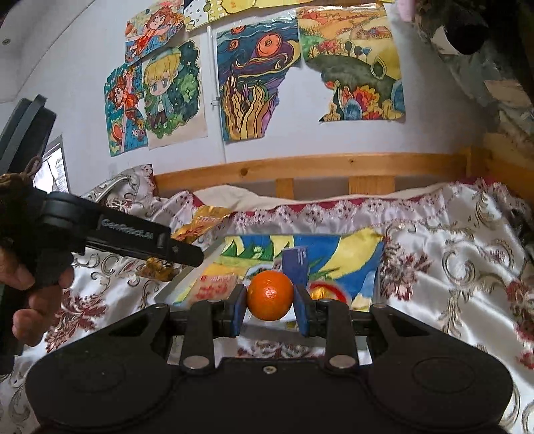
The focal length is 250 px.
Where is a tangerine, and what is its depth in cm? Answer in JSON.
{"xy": [270, 291], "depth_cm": 13.3}
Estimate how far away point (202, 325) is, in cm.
7.5
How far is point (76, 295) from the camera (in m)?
0.38
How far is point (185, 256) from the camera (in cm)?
17.3
